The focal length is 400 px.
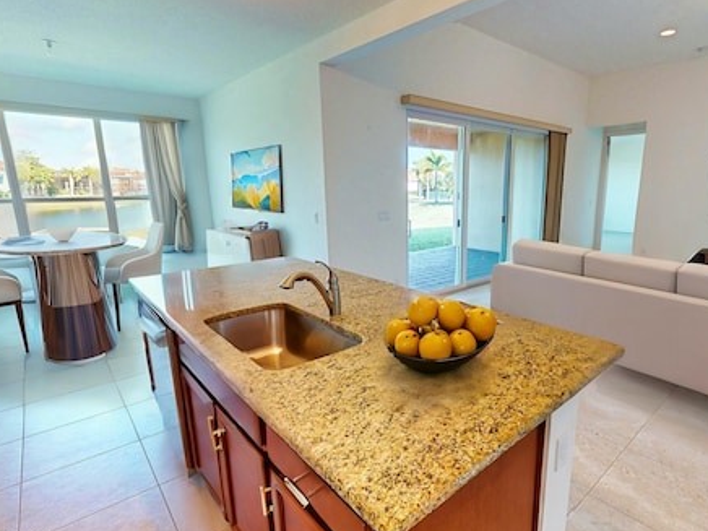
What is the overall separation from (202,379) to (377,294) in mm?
747

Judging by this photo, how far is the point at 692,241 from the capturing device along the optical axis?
4.71 metres

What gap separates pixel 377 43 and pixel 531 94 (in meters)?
2.89

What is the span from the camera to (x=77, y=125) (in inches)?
216

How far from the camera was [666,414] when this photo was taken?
82.2 inches

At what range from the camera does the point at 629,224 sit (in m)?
7.16

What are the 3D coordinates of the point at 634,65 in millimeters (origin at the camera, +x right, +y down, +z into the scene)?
(3807, -2713, 4890)

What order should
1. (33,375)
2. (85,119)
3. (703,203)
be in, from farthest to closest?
(85,119), (703,203), (33,375)

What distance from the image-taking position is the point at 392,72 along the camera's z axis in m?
3.86

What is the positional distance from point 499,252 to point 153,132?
4915mm

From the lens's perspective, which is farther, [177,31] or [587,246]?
[587,246]

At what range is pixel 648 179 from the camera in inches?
199

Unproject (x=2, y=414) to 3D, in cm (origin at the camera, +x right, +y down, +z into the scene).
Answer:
(-204, 89, 276)

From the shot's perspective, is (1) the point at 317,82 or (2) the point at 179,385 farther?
(1) the point at 317,82

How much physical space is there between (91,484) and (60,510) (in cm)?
15

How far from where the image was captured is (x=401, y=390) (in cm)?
97

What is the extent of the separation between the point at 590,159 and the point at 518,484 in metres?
6.40

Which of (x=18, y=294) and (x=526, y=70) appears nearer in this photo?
(x=18, y=294)

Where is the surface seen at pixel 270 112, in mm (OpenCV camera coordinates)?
(-824, -1611, 4456)

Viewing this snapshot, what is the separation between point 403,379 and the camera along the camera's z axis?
40.2 inches

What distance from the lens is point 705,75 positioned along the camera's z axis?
14.3ft

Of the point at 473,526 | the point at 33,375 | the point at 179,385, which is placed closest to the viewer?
the point at 473,526

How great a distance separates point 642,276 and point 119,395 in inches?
137
